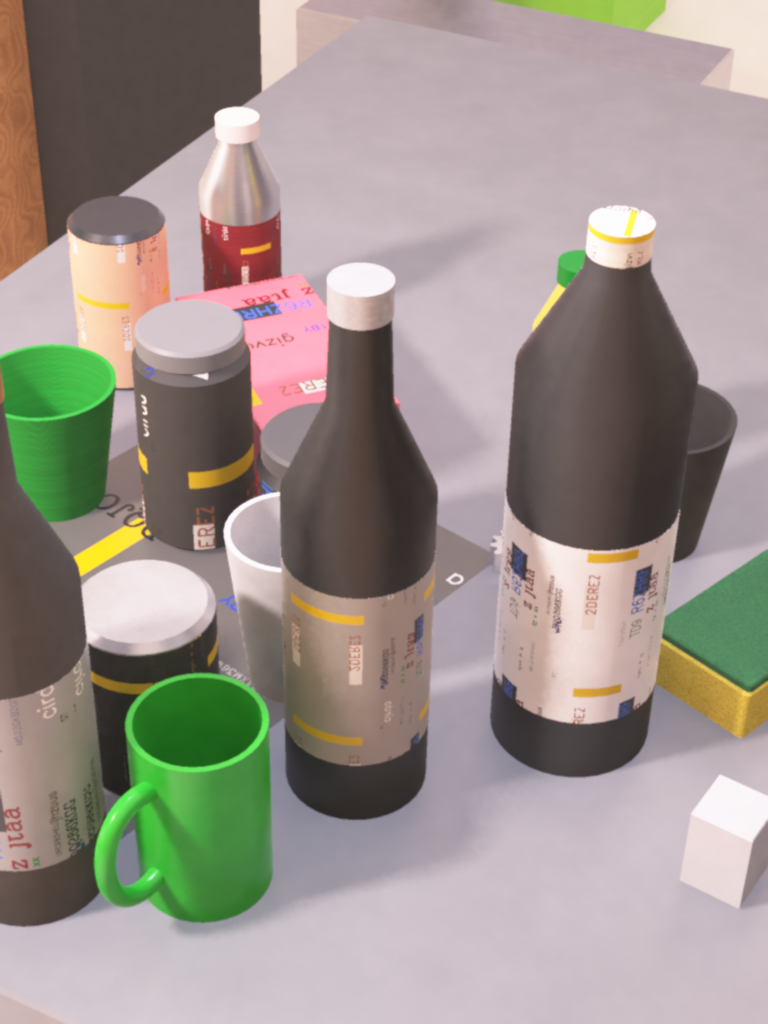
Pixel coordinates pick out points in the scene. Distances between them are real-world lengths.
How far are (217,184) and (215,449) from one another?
25.4 centimetres

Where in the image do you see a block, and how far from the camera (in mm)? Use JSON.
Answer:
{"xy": [727, 842], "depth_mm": 883}

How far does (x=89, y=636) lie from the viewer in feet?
2.939

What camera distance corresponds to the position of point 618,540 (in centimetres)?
87.9

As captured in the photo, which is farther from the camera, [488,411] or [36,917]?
[488,411]

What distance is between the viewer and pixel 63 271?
4.610 ft

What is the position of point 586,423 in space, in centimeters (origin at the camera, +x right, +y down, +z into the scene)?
(9.4, -4.1, 83.9)

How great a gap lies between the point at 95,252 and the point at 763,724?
0.534m

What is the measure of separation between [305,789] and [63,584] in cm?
21.7

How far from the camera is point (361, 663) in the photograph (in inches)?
34.70

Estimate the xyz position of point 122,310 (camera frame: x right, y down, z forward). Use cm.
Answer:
(-17.7, -13.7, 122.8)

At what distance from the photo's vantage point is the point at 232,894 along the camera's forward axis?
88.4 cm

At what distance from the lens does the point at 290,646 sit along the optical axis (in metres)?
0.900

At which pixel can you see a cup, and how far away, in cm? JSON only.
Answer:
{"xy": [64, 443], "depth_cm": 110.3}

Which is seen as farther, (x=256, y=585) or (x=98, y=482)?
(x=98, y=482)

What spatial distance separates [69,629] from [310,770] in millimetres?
188

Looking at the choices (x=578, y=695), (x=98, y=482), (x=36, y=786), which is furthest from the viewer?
(x=98, y=482)

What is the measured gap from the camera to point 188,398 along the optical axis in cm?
105.1

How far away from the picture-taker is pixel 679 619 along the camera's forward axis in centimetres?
101.8
